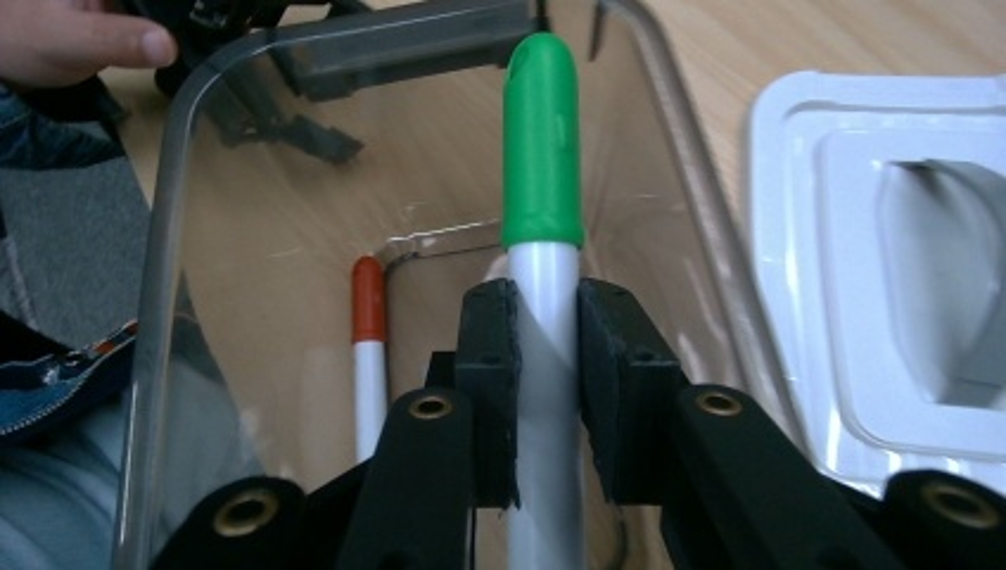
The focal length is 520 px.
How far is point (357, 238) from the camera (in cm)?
29.2
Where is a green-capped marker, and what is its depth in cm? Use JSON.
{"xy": [544, 153], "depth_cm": 11.2}
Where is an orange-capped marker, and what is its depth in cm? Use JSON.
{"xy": [368, 345], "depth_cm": 25.0}
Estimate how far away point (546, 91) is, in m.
0.117
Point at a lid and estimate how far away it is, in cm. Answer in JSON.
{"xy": [819, 238], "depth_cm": 25.7}
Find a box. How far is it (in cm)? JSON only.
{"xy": [167, 274], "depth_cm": 14.9}
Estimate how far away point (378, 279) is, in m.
0.268
